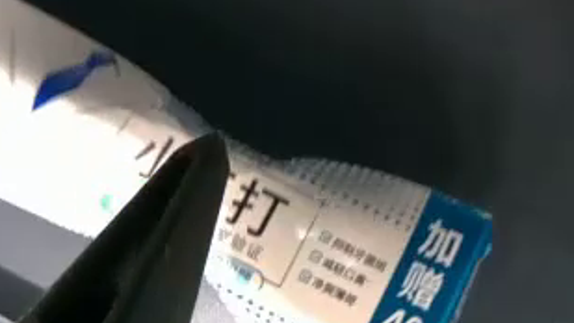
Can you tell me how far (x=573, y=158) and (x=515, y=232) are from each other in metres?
0.032

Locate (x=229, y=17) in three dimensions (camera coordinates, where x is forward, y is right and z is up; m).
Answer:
(0.233, -0.022, 0.053)

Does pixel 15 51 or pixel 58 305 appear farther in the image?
pixel 15 51

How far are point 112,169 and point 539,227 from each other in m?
0.127

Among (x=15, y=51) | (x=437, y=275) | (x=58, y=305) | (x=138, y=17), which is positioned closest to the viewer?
(x=58, y=305)

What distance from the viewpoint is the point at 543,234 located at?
185 mm

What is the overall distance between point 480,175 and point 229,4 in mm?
112

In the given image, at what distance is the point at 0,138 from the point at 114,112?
0.032 meters

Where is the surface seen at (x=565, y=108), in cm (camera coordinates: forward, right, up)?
(19.4, 9.2, 1.8)

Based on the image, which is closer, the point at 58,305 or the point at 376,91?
the point at 58,305

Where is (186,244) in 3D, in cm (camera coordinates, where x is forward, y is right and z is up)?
(10.5, -1.7, -1.4)

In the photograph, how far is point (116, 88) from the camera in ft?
0.549

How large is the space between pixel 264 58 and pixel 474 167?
8.5 cm

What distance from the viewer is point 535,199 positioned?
7.41 inches

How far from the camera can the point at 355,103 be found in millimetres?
213

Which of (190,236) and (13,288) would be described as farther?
(13,288)

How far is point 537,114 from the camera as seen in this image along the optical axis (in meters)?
0.195

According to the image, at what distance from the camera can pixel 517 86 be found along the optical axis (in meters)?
0.200

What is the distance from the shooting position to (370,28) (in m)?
0.219

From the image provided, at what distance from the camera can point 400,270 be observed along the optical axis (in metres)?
0.140

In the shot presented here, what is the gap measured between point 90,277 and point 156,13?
0.167 m

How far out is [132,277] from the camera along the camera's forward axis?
0.298 feet

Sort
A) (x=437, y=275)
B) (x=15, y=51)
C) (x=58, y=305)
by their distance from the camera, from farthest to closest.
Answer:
(x=15, y=51) > (x=437, y=275) > (x=58, y=305)
